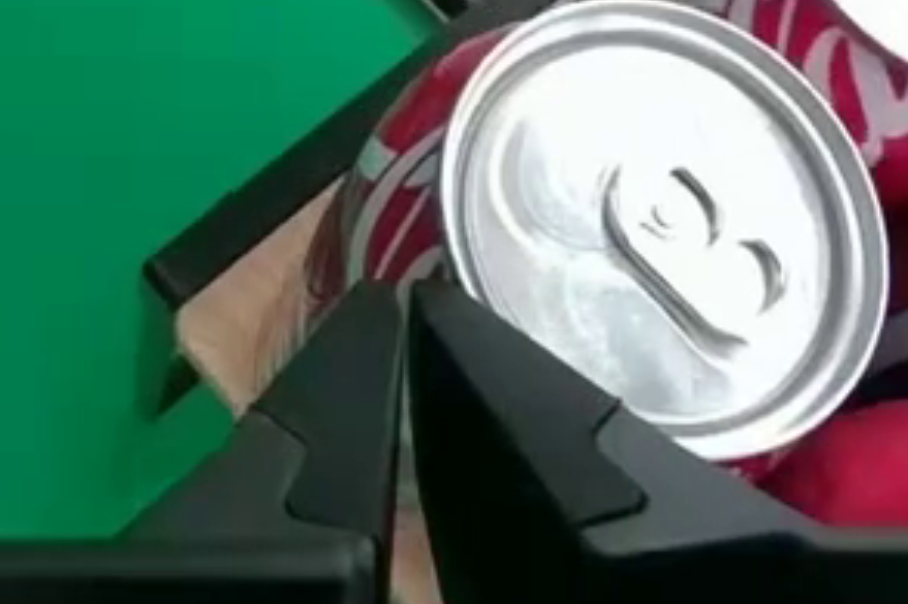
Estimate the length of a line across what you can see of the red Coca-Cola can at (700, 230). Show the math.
Real size ≈ 5.4 cm
Opposite edges: (477, 69), (871, 354)
Size in the image = sqrt((871 - 477)^2 + (354 - 69)^2) = 486 px
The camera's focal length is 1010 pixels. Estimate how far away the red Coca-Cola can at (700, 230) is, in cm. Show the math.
Depth = focal length * real size / size in the image = 1010 * 5.4 / 486 = 11.2 cm
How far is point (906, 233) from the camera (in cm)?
15.6
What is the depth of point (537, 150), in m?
0.11
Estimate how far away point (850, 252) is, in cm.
11.5
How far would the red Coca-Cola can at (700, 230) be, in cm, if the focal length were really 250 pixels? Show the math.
Depth = focal length * real size / size in the image = 250 * 5.4 / 486 = 2.8 cm
